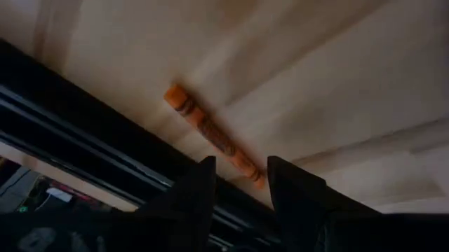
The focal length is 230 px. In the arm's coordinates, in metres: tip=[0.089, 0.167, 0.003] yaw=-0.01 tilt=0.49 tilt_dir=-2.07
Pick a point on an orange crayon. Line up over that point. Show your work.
Orange crayon: at (177, 96)
Spot straight below the gripper: (253, 141)
Error right in the image ≈ -0.035 m
Error up in the image ≈ 0.029 m
Image right, in the arm's axes = (cos(yaw), sin(yaw)) = (cos(-0.01), sin(-0.01)) = (1.000, -0.010)
Image up, in the arm's axes = (-sin(yaw), cos(yaw)) = (0.010, 1.000)
Move = error right · image right + error up · image up = -0.035 · (1.000, -0.010) + 0.029 · (0.010, 1.000) = (-0.035, 0.029) m
New position = tip + move = (0.089, 0.167) + (-0.035, 0.029) = (0.054, 0.196) m
Distance to move = √((-0.035)² + 0.029²) = 0.045 m
Lined up before moving (within 0.02 m)? 0.045 ≥ 0.02, so no
